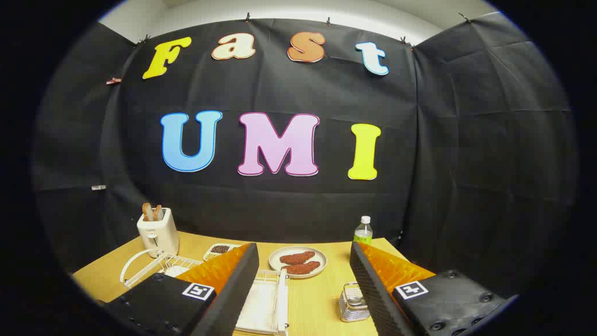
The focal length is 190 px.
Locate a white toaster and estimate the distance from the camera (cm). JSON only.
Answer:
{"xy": [158, 231], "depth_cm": 46.8}

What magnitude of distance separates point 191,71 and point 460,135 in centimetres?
141.7

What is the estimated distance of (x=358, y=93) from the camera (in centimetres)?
86.1

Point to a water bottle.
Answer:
(362, 231)

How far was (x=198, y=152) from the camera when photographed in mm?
767

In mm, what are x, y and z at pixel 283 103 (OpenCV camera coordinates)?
(-72, -335, 812)

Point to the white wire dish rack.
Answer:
(142,268)

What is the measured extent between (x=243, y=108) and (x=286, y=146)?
277 mm

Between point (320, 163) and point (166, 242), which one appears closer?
point (166, 242)

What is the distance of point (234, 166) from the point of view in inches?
31.39

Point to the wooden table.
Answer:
[317, 334]

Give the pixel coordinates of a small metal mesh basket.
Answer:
(353,302)

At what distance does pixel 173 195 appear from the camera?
2.491ft

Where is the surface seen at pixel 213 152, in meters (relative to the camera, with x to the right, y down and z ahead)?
(-0.378, -0.081, 0.778)

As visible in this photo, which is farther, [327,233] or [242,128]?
[327,233]

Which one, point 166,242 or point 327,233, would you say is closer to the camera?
point 166,242

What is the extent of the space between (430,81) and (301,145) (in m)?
0.903

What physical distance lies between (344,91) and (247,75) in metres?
0.486

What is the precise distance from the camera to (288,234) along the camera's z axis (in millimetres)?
847

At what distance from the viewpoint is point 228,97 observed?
2.540 ft

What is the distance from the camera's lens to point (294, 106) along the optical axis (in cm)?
82.0

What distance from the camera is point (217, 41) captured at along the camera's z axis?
734 mm
